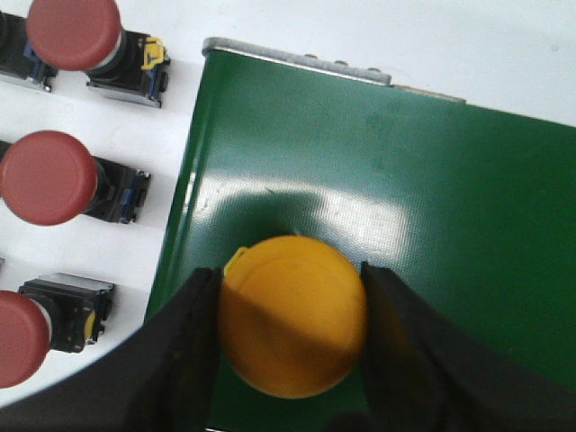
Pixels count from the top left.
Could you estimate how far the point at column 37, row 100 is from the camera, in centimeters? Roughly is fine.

Roughly 25 cm.

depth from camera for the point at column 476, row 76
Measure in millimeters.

About 257 mm from the camera.

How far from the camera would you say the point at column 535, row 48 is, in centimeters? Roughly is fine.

Estimated at 26 cm.

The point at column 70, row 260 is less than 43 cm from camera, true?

Yes

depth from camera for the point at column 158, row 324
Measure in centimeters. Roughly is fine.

It's 9 cm away.

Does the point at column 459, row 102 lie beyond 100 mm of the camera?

Yes

